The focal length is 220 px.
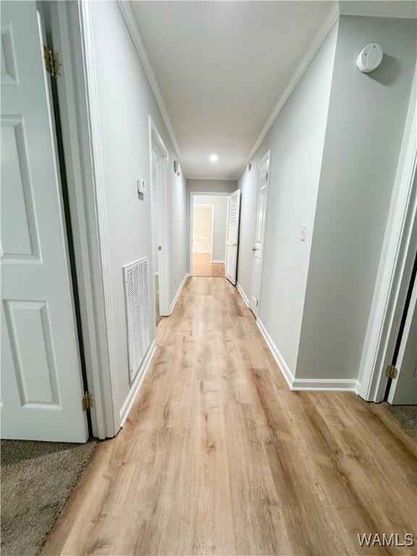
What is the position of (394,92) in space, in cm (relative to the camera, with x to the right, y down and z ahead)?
(110, -110, 129)

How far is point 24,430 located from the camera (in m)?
1.18

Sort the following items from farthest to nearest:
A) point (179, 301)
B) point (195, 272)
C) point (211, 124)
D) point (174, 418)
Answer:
point (195, 272) > point (179, 301) > point (211, 124) > point (174, 418)

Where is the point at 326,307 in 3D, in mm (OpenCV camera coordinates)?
(856, 213, 1576)

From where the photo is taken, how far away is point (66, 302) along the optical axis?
103 cm

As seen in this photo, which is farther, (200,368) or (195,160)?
(195,160)

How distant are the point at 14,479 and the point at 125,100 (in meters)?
2.07

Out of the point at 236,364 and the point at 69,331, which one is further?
the point at 236,364

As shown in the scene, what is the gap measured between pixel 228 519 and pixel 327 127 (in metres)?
2.09

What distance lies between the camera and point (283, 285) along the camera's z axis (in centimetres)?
200

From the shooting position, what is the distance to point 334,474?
3.59ft

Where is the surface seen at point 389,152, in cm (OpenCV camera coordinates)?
(114, -79, 136)

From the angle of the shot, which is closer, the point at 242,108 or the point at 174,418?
the point at 174,418

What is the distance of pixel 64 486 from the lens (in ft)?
3.26

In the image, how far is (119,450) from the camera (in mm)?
1174

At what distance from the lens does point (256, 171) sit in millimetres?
3254

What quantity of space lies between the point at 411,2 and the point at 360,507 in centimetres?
249

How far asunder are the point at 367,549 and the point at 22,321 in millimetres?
1740

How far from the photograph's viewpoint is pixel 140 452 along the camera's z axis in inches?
46.0

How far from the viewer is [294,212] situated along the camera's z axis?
70.6 inches

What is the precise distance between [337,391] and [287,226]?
1.40 m

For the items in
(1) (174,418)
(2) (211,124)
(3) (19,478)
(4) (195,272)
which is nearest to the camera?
(3) (19,478)

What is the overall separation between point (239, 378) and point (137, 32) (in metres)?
2.54
